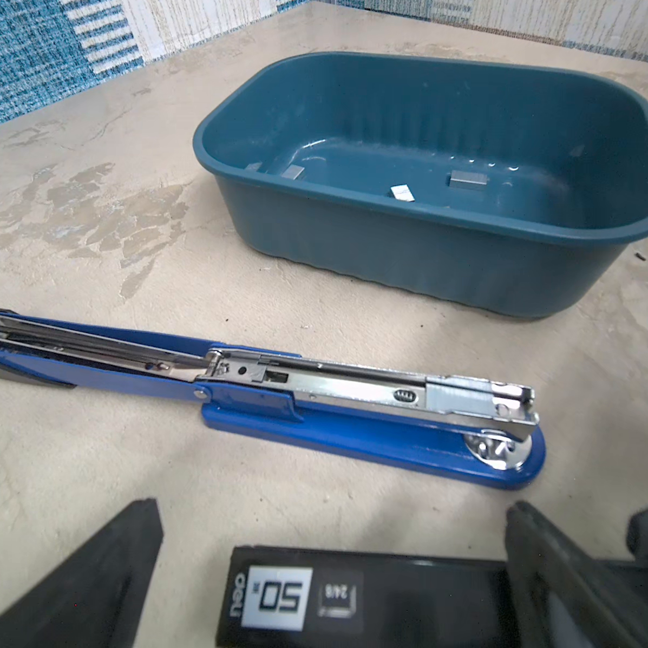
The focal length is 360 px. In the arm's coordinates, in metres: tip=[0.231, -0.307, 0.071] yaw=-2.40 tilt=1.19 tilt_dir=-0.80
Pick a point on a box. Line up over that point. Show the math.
Box: at (365, 596)
Where the gripper would land: (331, 542)
Error right in the picture: about 0.009 m
Error up in the picture: about -0.012 m
Picture right, in the arm's axes = (cos(yaw), sin(yaw)) = (cos(-2.40), sin(-2.40)) = (-0.737, -0.675)
Picture up, in the arm's axes = (-sin(yaw), cos(yaw)) = (0.675, -0.737)
Move = error right * picture right + error up * picture up = 0.009 * (-0.737, -0.675) + (-0.012) * (0.675, -0.737) = (-0.015, 0.003) m
New position = tip + move = (0.231, -0.307) + (-0.015, 0.003) = (0.216, -0.304) m
Distance to move = sqrt((-0.015)^2 + 0.003^2) = 0.015 m
Lined up before moving (within 0.02 m)? 0.015 < 0.02, so yes
